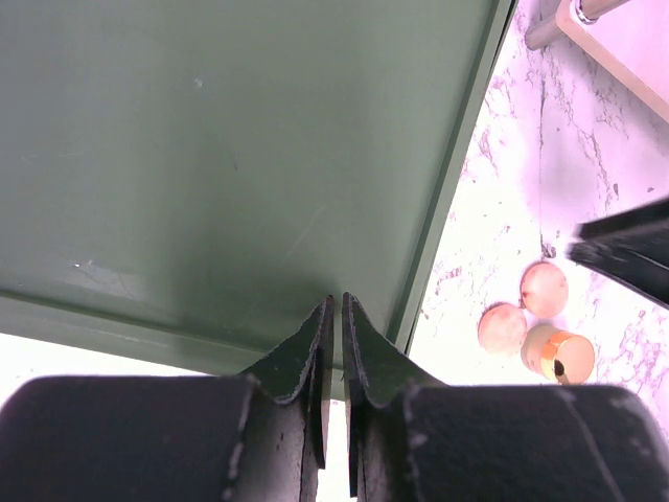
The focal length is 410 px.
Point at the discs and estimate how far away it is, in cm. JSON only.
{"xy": [504, 326], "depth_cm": 44.1}
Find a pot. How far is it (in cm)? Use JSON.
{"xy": [559, 354], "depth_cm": 41.5}
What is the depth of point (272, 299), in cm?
14.4
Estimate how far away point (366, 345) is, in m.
0.102
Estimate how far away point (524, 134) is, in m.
0.434
